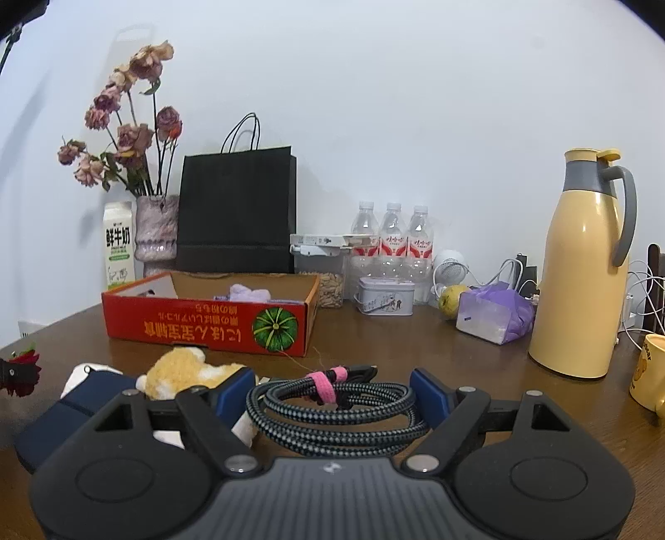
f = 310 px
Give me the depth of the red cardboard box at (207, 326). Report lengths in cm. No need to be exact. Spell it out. Thirty-eight centimetres
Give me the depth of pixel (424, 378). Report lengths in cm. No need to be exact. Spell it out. Twelve centimetres
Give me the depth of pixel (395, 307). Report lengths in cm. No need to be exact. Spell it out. Fifty-nine centimetres
